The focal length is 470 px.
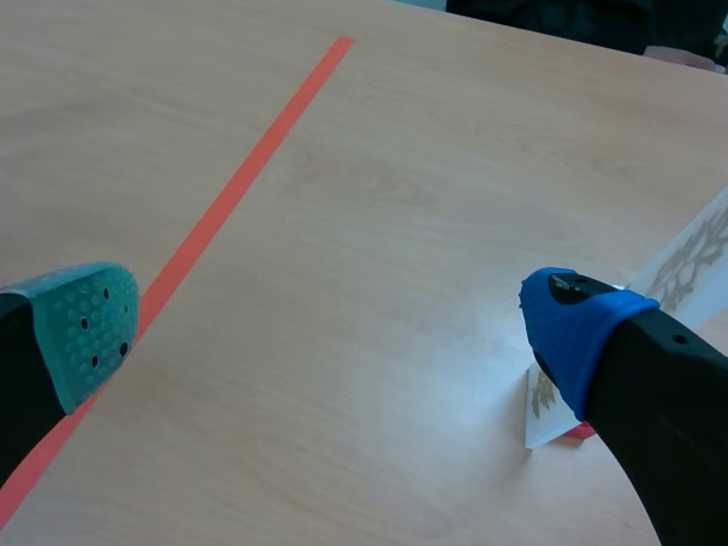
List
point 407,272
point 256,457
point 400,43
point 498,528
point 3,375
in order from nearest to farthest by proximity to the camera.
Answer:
1. point 3,375
2. point 498,528
3. point 256,457
4. point 407,272
5. point 400,43

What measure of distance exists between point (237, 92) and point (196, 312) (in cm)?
25.6

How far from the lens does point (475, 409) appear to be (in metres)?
0.316

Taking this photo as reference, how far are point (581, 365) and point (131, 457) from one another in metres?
0.299

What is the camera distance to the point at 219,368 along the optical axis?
331 millimetres

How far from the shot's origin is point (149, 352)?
33.7 centimetres

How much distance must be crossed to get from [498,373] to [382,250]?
0.132m

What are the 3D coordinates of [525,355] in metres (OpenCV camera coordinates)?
(0.116, 0.060, 0.337)

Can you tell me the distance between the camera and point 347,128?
461mm

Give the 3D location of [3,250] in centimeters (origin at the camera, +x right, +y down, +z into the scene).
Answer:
(-29.3, -1.8, 38.4)

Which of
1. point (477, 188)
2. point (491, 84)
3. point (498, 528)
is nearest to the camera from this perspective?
point (498, 528)

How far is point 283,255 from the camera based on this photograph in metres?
0.382

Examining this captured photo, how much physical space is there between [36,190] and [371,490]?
38.2 centimetres

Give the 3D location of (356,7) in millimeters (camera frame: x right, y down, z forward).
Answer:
(-9, -327, 575)

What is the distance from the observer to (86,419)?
1.023ft

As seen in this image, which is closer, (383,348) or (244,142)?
(383,348)

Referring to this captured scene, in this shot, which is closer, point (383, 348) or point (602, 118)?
point (383, 348)

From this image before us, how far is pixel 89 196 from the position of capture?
1.358 feet

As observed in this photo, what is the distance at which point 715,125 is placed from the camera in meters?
0.464

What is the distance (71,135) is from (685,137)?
0.601 metres

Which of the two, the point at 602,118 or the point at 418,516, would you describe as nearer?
the point at 418,516

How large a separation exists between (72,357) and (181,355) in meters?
0.259

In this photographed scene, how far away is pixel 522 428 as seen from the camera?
309mm
